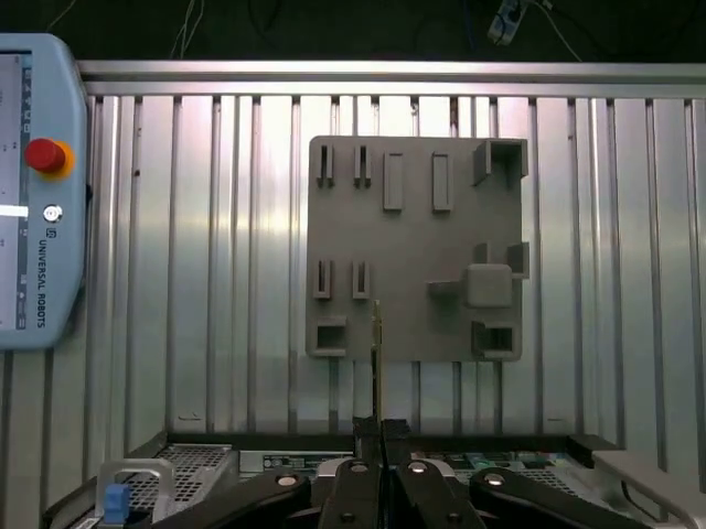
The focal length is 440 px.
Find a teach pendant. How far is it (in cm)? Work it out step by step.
Pixel: (34, 187)
Opposite edges: (44, 33), (44, 348)
Size in pixels = 348 - 33 = 315 px
Real size: about 29.4 cm
Distance = focal length * real size / size in pixels = 440 * 29.4 / 315 = 41.1 cm
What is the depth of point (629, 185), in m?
0.43
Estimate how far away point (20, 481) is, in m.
0.41
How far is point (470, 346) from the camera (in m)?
0.42
